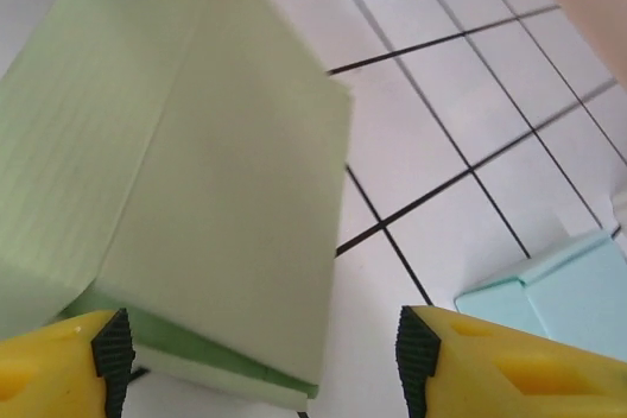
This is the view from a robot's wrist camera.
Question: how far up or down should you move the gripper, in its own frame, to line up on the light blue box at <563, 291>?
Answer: Shift 10 cm down.

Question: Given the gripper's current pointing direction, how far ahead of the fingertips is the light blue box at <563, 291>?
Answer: I'd say 12 cm.

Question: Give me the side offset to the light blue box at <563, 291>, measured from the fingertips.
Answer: 16 cm to the right, roughly.

